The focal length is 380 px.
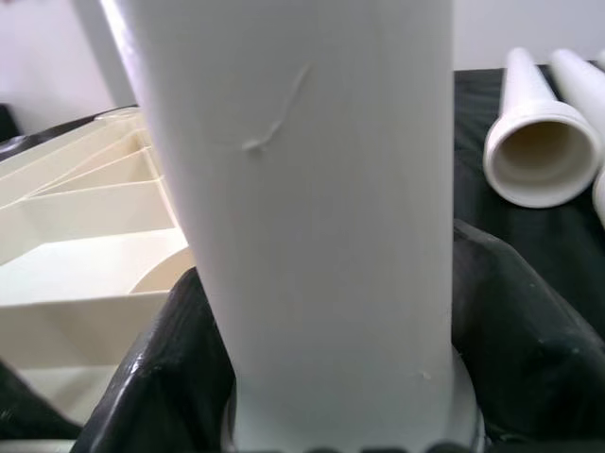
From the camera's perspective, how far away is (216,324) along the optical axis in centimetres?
6.0

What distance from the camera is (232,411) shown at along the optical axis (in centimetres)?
6.2

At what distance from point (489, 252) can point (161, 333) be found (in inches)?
2.13

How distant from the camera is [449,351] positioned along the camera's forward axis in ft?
0.202

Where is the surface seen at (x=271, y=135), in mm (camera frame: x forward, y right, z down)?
(54, -4, -12)

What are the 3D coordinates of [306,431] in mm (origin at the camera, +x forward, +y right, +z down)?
(61, 1, 34)

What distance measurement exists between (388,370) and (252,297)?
0.076 feet

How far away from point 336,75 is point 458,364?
0.164 feet

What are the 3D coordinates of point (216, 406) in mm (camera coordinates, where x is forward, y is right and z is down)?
(59, -13, 29)

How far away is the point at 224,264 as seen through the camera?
5.4 centimetres

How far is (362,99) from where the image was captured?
52 millimetres

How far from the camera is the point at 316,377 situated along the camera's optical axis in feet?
0.186

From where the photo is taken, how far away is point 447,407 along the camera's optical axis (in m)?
0.061

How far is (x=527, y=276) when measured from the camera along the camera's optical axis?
5.9 centimetres

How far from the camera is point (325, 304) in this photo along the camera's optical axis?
0.052 m

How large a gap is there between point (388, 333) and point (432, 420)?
0.019 meters
